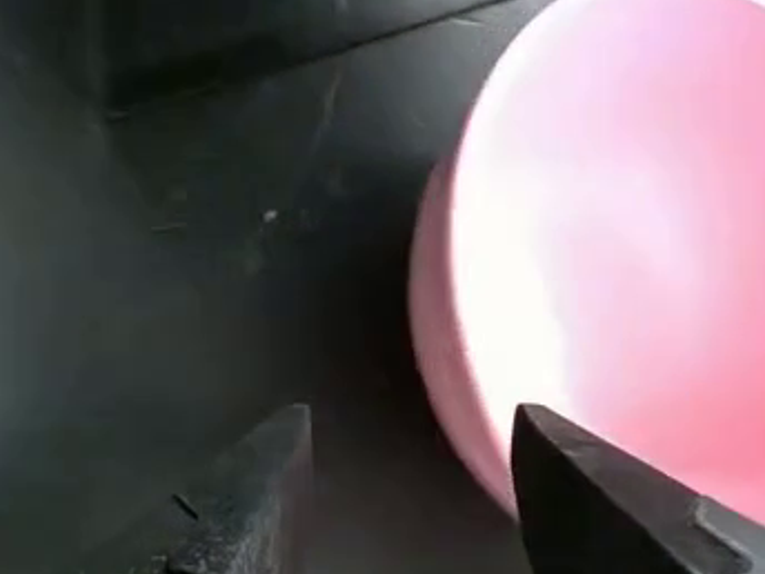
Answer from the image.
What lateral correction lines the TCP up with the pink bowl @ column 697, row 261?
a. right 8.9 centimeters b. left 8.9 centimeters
a.
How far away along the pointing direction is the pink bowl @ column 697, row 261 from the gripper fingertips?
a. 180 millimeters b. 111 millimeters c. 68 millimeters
b.
